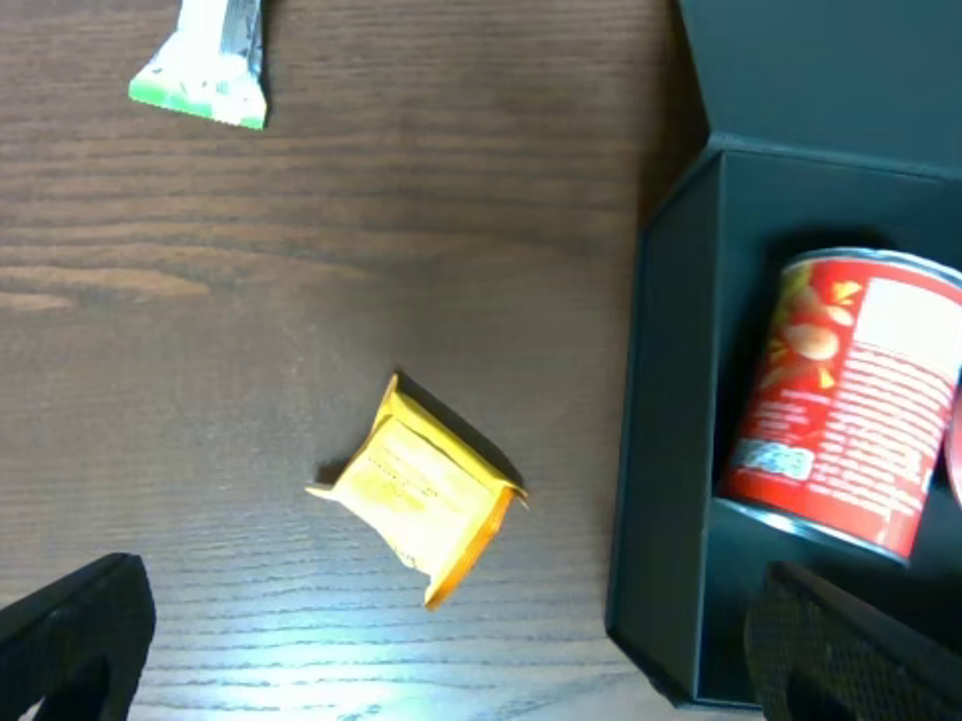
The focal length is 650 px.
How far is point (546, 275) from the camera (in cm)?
29.5
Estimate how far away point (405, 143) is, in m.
0.303
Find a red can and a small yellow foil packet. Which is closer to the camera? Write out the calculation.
Red can: at (878, 311), depth ≈ 22.7 cm
Small yellow foil packet: at (415, 483), depth ≈ 25.4 cm
Comparison: 22.7 < 25.4
Closer to the camera: red can
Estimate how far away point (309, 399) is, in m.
0.284
